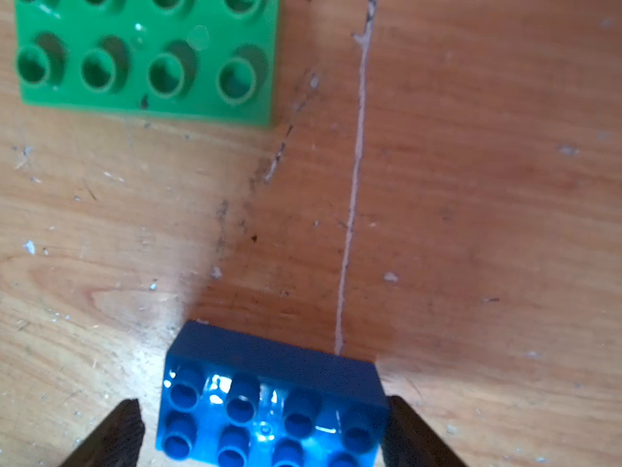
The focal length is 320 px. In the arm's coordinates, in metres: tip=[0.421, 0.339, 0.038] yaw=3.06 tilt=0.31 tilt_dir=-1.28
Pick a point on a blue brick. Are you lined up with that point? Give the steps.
Blue brick: at (271, 419)
Spot straight below the gripper: (265, 416)
Offset right in the picture ≈ 0.002 m
Offset up in the picture ≈ 0.002 m
Picture right, in the arm's axes = (cos(yaw), sin(yaw)) = (cos(3.06), sin(3.06)) = (-0.997, 0.082)
Picture up, in the arm's axes = (-sin(yaw), cos(yaw)) = (-0.082, -0.997)
Move = offset right × picture right + offset up × picture up = 0.002 × (-0.997, 0.082) + 0.002 × (-0.082, -0.997) = (-0.002, -0.002) m
Goal = tip + move = (0.421, 0.339) + (-0.002, -0.002) = (0.419, 0.337) m
Length of the move = √((-0.002)² + (-0.002)²) = 0.003 m
Lined up (within 0.02 m)? 0.003 < 0.02, so yes
